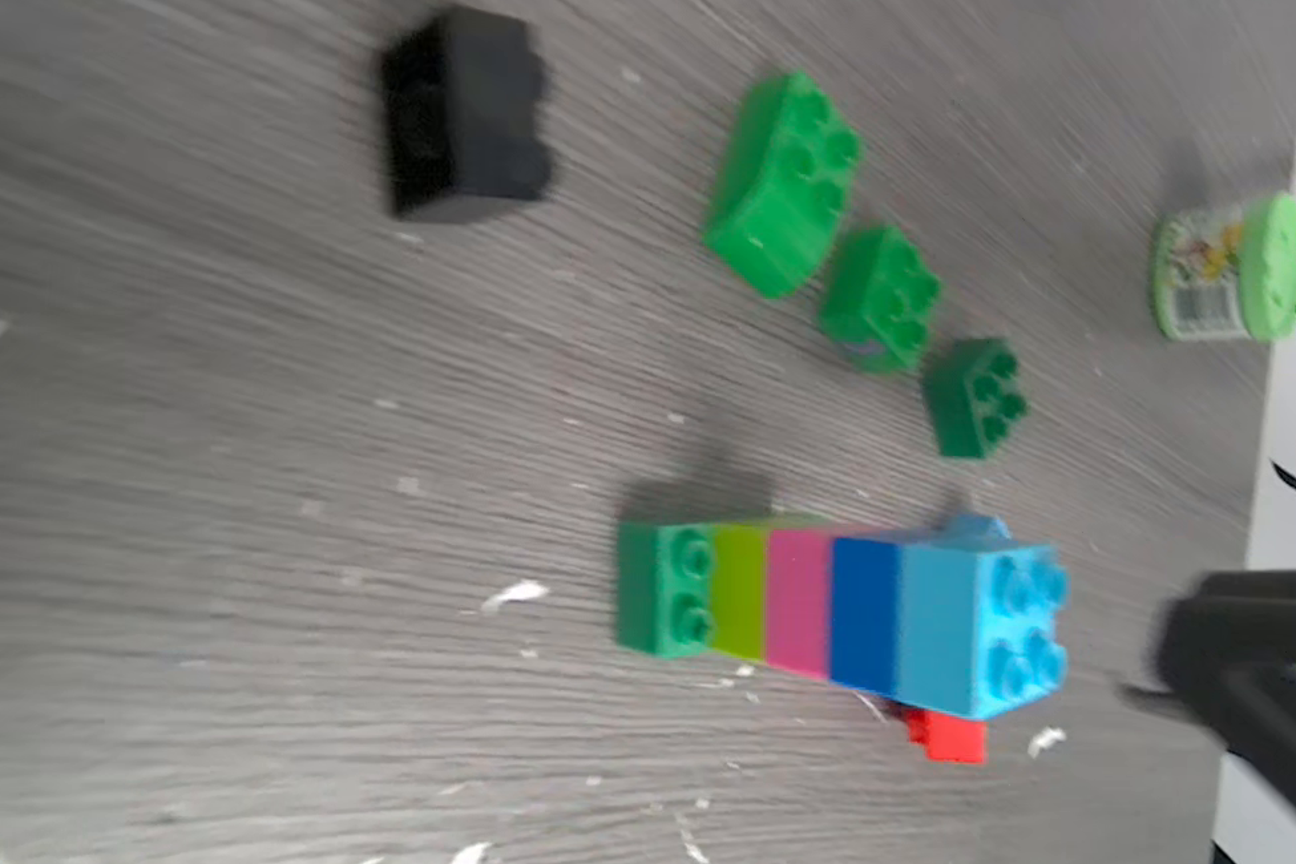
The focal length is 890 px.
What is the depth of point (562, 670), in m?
0.227
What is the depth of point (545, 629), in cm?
22.2
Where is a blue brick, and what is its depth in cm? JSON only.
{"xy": [976, 659], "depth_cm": 17.7}
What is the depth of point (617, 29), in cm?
22.5
